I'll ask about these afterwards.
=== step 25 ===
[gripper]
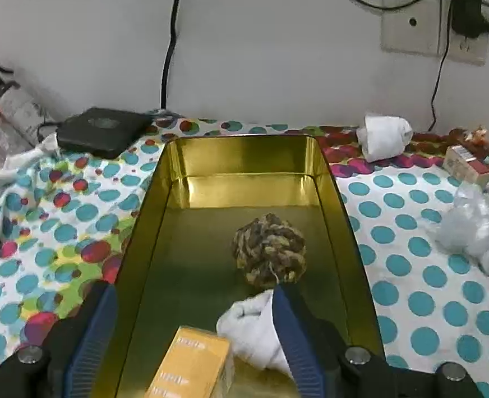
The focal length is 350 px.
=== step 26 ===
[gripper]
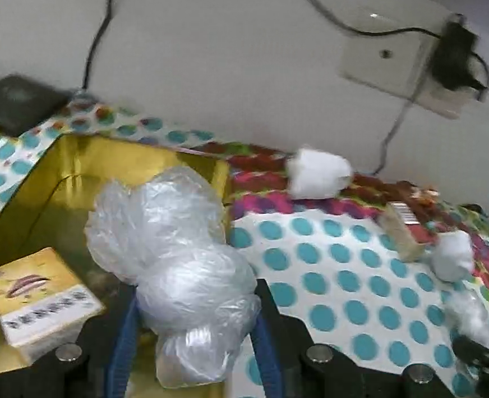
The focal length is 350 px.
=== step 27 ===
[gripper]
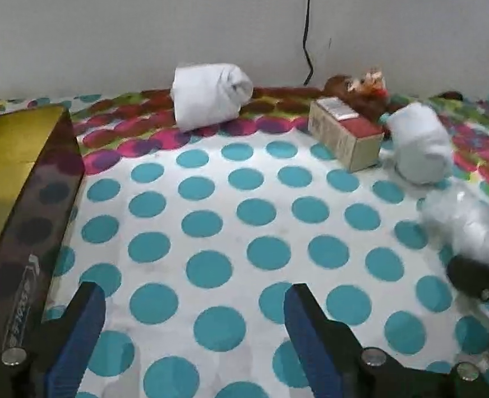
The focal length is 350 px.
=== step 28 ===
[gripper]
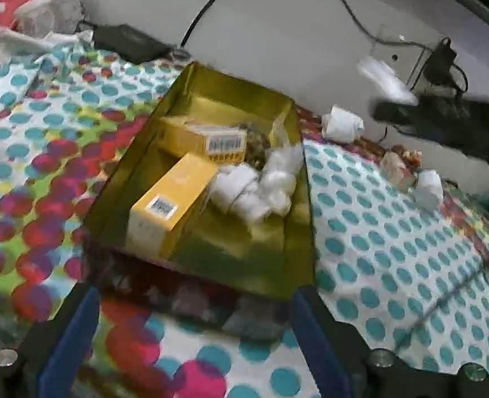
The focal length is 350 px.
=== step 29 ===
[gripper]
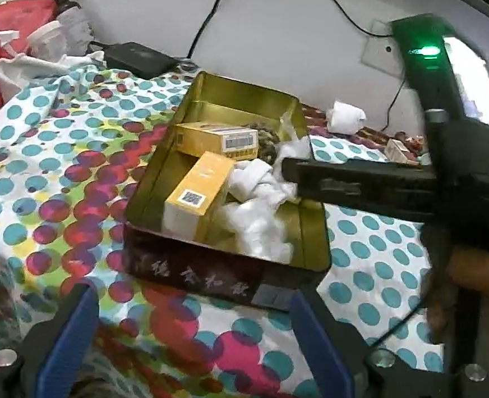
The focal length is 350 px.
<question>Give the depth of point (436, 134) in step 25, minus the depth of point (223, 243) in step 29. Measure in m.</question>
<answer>0.186</answer>
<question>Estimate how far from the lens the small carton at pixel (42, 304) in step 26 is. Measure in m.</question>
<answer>0.148</answer>
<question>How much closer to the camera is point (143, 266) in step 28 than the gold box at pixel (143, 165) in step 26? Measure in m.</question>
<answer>0.101</answer>
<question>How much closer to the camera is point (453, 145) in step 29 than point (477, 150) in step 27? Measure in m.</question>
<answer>0.153</answer>
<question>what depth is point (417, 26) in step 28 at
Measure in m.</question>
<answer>0.476</answer>
